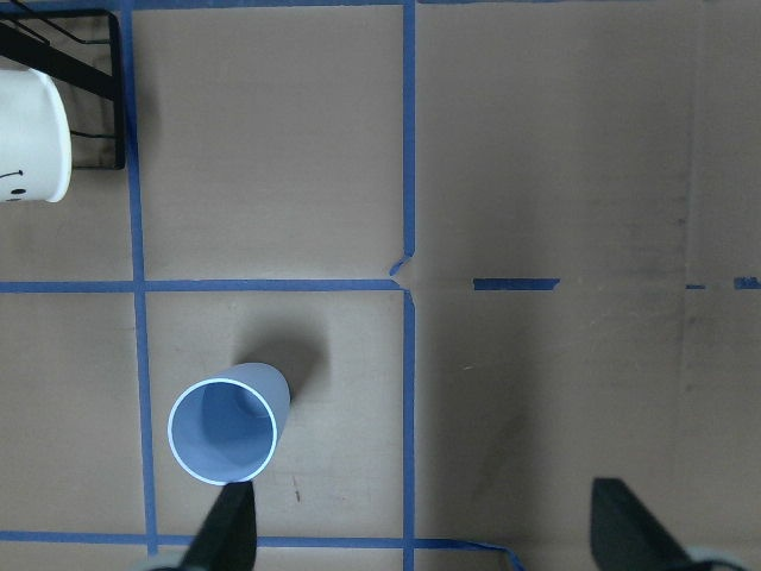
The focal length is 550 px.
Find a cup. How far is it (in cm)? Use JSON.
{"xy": [226, 425], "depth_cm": 46.8}
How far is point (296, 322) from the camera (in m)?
0.489
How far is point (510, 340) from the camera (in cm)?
48.3
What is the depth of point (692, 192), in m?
0.465
